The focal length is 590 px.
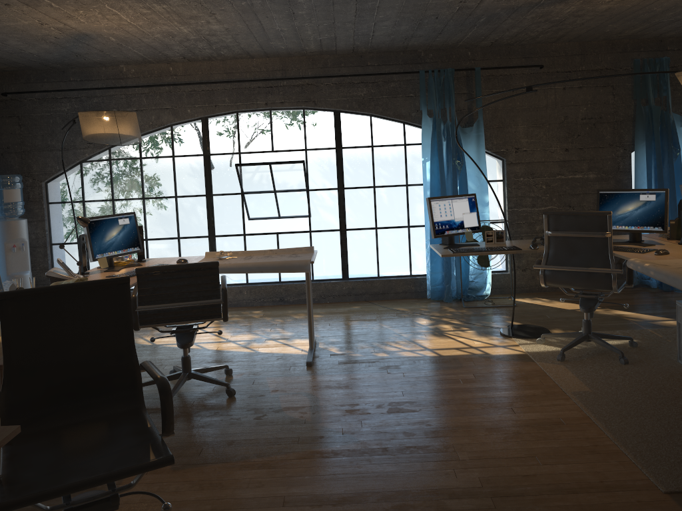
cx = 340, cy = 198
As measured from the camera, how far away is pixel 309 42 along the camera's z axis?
5.29m

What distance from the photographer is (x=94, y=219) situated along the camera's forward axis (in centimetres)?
411

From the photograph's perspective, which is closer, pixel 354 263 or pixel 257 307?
pixel 257 307

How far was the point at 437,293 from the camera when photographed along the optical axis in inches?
230

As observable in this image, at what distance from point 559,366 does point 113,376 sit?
2.84 meters

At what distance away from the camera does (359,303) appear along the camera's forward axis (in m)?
5.92

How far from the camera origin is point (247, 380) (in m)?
3.91

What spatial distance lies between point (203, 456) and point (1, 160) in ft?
14.7

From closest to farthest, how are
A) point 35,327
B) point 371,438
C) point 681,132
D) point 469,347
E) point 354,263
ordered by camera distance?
1. point 35,327
2. point 371,438
3. point 469,347
4. point 681,132
5. point 354,263

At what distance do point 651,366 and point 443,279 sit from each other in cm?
228

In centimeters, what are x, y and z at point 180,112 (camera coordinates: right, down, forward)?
(-162, -87, 594)

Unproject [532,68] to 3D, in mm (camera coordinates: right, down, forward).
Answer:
(1920, -1307, 5895)

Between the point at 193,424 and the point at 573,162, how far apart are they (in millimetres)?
4459

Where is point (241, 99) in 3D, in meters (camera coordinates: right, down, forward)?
(-1.00, -1.00, 5.93)

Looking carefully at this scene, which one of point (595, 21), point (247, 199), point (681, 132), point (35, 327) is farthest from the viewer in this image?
point (247, 199)

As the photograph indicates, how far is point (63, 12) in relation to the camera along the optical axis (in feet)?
12.9

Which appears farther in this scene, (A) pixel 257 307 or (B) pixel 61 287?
(A) pixel 257 307

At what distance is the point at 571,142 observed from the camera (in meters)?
5.93

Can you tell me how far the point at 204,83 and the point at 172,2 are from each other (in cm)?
196

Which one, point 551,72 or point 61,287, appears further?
point 551,72

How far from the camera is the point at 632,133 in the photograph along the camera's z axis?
19.4 ft

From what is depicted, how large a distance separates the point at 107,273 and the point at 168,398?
2302 mm

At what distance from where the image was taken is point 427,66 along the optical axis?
5900 mm
